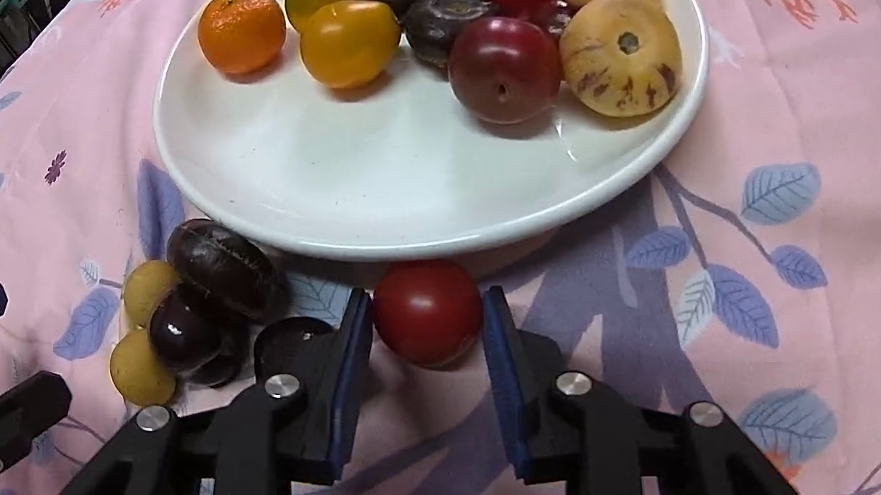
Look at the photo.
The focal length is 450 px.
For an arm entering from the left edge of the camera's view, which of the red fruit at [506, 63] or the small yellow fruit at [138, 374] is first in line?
the small yellow fruit
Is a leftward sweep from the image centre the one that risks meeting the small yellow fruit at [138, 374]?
yes
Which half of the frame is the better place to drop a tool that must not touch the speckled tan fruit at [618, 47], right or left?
left
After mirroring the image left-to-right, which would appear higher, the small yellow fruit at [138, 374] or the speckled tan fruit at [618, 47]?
the speckled tan fruit
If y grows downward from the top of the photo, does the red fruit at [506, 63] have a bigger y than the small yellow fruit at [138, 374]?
no
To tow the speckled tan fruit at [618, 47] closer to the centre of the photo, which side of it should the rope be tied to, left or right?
left
